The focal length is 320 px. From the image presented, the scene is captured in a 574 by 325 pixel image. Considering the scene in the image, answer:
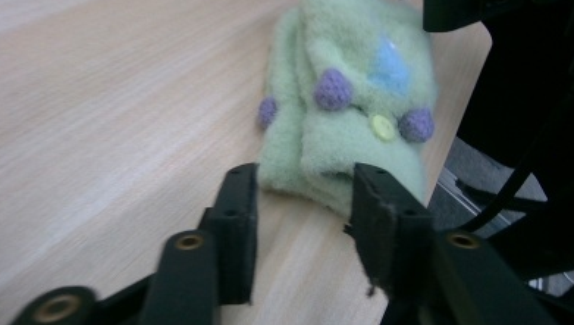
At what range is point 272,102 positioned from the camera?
0.148 meters

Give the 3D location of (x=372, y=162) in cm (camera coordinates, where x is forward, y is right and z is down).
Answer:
(11.1, 2.9, 0.0)

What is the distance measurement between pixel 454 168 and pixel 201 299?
1493 millimetres

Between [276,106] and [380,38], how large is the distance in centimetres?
5.6

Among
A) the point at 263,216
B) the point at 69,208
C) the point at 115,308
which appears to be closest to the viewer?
the point at 115,308

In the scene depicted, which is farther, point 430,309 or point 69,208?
point 69,208

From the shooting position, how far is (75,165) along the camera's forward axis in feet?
0.365

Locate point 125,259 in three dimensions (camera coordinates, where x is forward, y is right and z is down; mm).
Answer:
(105, -54, 32)

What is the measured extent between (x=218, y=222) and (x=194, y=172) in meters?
0.061

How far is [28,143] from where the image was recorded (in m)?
0.108

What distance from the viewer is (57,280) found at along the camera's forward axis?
0.094 metres

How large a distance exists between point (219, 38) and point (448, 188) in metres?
1.341

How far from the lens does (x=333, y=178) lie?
0.119m

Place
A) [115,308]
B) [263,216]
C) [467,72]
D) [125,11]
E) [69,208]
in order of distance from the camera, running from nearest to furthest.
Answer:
[115,308] < [69,208] < [263,216] < [125,11] < [467,72]

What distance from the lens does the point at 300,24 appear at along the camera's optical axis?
162mm

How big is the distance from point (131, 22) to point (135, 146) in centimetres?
6.7

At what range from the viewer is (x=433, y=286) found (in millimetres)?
69

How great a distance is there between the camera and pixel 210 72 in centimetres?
15.6

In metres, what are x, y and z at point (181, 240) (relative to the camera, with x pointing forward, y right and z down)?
(0.068, -0.023, 0.017)

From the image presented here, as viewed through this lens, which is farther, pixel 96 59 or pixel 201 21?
pixel 201 21

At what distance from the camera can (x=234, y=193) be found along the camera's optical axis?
8.3 centimetres

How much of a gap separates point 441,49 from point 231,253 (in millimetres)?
250

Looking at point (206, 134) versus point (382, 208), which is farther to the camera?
point (206, 134)
